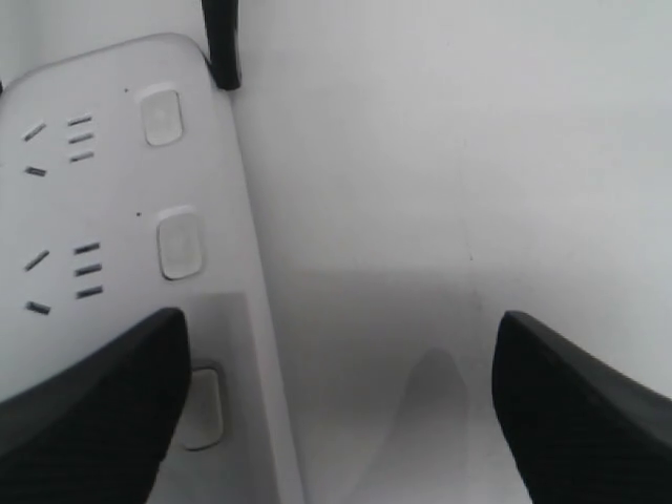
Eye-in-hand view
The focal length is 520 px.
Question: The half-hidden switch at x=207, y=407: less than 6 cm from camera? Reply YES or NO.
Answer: NO

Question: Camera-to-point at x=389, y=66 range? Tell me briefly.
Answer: About 17.2 cm.

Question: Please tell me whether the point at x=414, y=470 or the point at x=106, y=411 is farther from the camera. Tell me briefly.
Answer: the point at x=414, y=470

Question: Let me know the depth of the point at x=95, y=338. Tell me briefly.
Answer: Depth: 13.2 cm.

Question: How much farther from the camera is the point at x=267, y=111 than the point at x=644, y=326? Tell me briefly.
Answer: About 3.4 cm further away.

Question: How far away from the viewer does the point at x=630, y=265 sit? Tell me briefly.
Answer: The camera is 14.5 cm from the point at x=630, y=265.

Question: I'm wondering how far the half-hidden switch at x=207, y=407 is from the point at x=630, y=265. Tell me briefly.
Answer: I'd say 11.8 cm.

